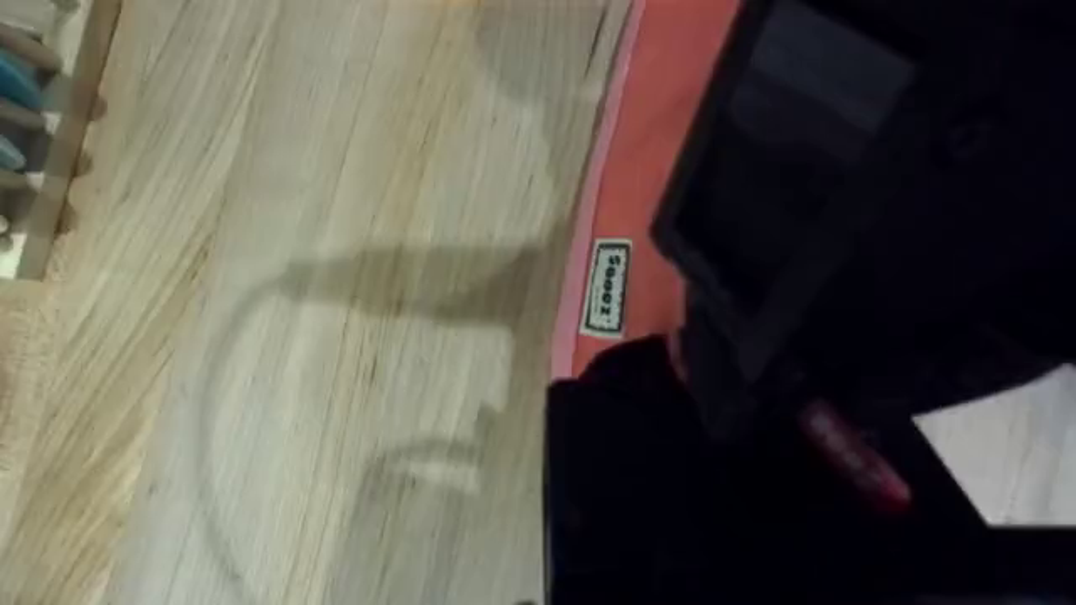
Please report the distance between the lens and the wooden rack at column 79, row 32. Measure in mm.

248 millimeters.

